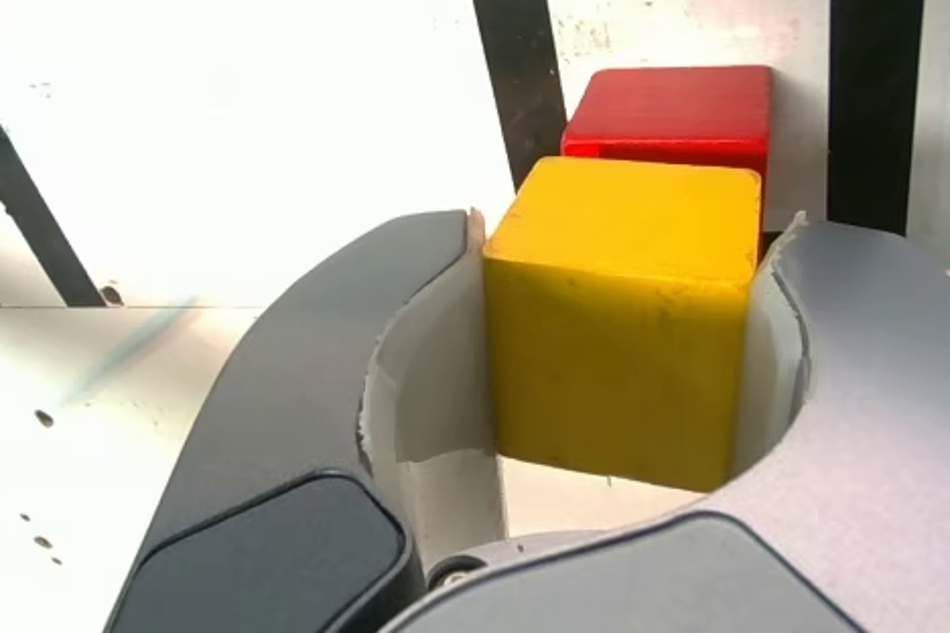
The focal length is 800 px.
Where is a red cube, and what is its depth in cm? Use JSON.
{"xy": [685, 116], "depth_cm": 15.8}
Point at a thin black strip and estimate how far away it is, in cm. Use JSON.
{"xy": [3, 157], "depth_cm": 26.7}
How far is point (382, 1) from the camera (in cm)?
19.7
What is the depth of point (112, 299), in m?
0.293
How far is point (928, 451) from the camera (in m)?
0.068
